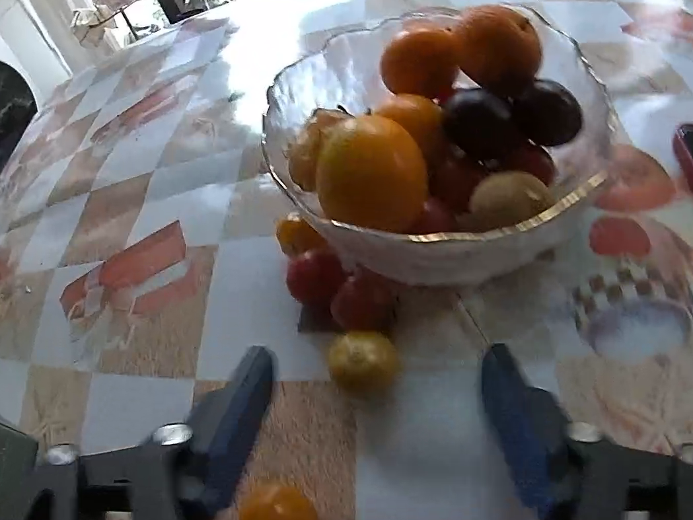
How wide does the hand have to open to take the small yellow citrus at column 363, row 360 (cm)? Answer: About 2.1 centimeters, judging by the image.
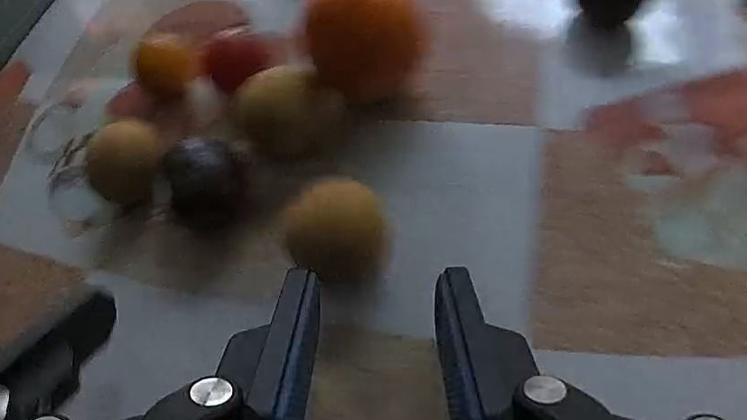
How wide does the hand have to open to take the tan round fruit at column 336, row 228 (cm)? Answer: About 2.7 centimeters, judging by the image.
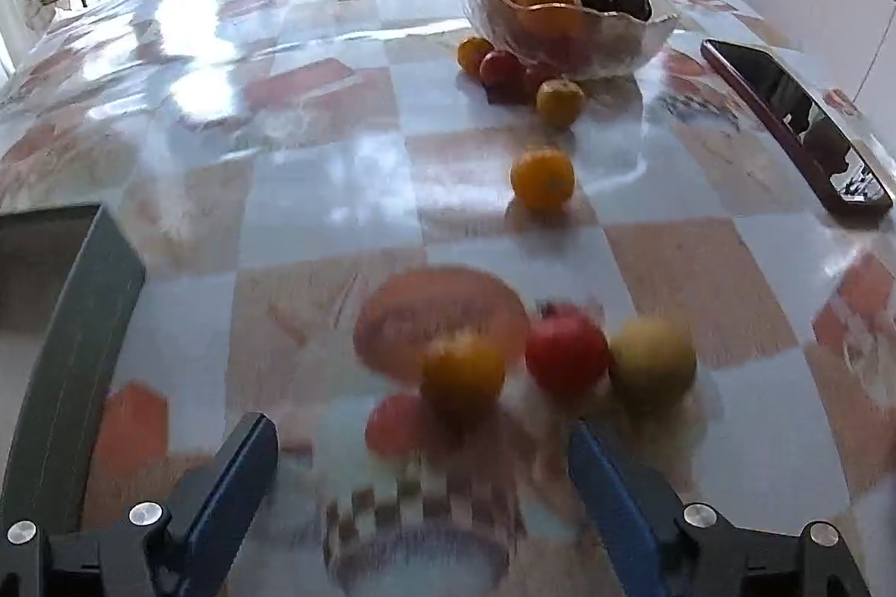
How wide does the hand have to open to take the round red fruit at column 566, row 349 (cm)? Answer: About 2.2 centimeters, judging by the image.
